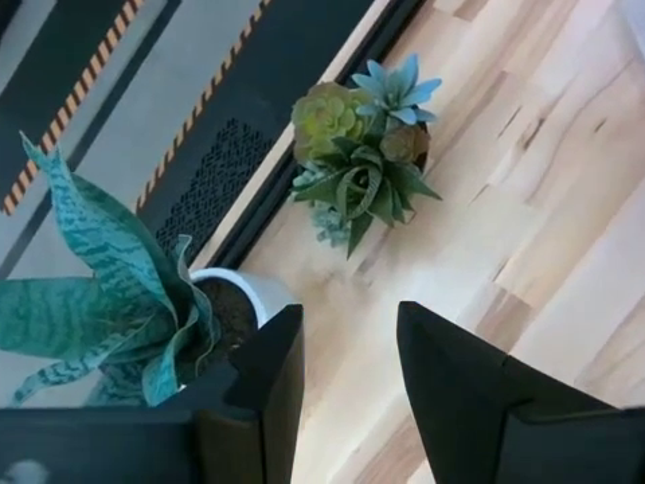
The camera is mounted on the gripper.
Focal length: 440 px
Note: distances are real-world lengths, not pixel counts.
Input: How far off is the point at (168, 287) from the point at (280, 245)? Round it. Say it as you would aloud.
Output: fifteen centimetres
Input: Estimate how far from the lens the point at (168, 287) is. Round it. Say it as you would aloud.
Output: twenty-six centimetres
Input: What is the true 3D distance from the point at (370, 190) to the point at (27, 246)? Round it. Say it as you would aloud.
Output: one hundred ninety-four centimetres
